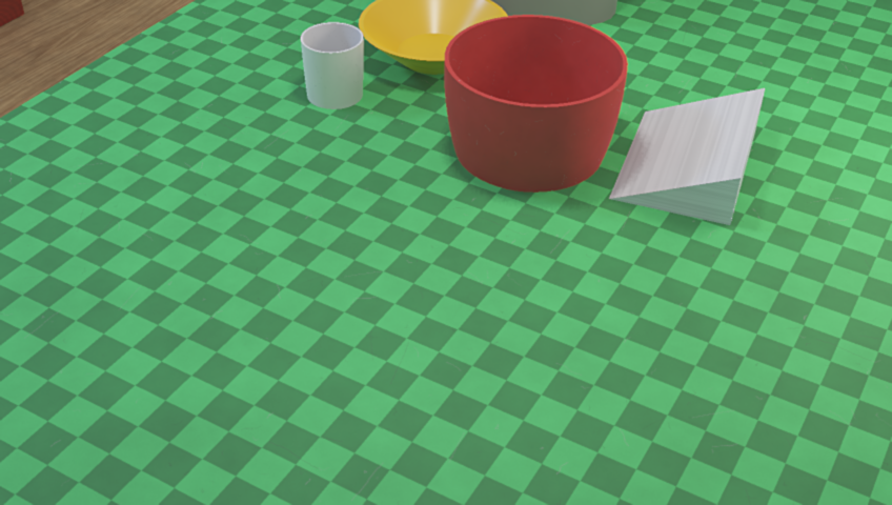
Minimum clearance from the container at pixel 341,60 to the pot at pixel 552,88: 0.099 meters
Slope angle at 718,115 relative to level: 25°
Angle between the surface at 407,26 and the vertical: 48°
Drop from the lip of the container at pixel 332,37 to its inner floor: 0.060 meters
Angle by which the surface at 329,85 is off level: 88°
